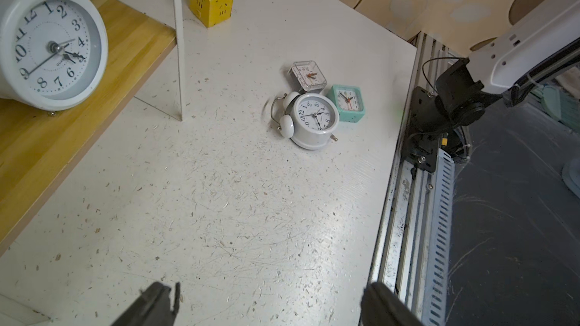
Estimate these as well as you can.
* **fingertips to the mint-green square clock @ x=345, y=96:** 44.5 cm
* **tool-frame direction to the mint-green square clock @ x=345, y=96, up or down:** down
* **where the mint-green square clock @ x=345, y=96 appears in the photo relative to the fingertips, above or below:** above
